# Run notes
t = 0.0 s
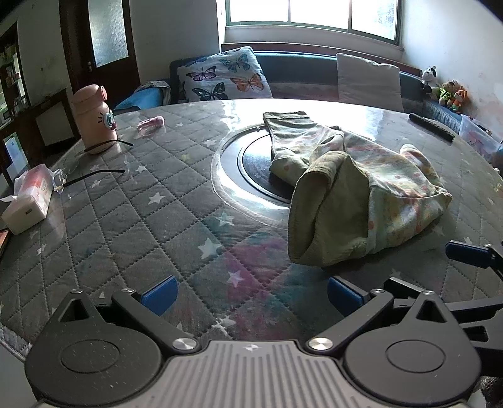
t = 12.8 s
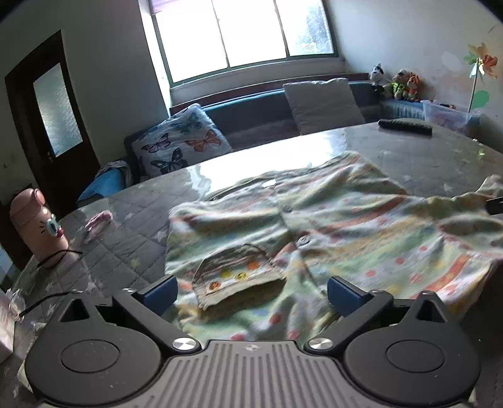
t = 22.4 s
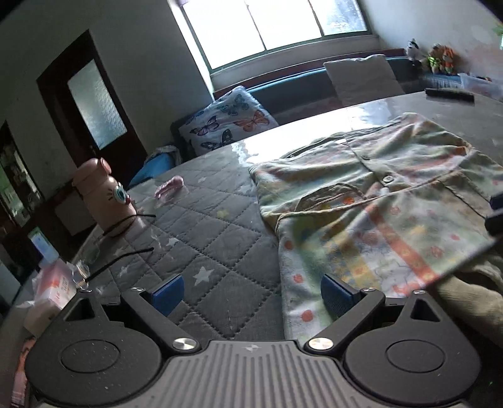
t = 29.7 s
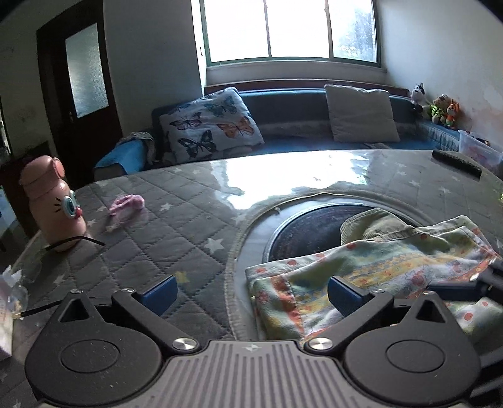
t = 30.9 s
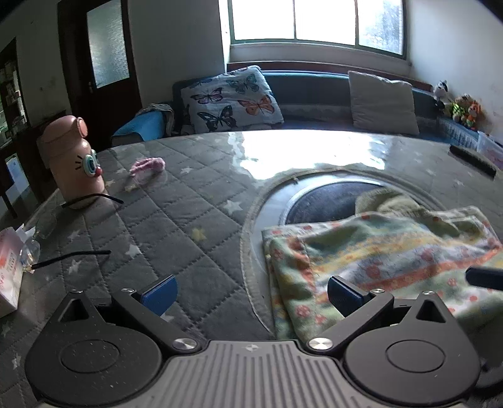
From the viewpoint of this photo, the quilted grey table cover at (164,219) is 276 mm away.
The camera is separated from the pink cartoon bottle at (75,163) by 273 mm.
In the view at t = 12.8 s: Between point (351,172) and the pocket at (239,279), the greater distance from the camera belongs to point (351,172).
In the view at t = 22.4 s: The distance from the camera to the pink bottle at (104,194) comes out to 365 mm.
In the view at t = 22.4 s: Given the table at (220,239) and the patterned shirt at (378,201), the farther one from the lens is the table.
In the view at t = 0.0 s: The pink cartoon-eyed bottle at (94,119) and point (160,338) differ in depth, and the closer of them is point (160,338).
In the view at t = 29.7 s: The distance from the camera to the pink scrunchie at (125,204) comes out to 350 mm.
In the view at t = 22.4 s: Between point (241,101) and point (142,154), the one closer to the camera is point (241,101).
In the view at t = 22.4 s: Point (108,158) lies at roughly 2113 mm from the camera.
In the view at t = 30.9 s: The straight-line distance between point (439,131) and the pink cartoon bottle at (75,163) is 2340 mm.
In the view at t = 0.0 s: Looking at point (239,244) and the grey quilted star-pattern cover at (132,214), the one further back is the grey quilted star-pattern cover at (132,214).
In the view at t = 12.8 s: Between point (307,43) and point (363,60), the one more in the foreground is point (363,60).
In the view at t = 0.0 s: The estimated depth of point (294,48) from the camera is 1686 mm.
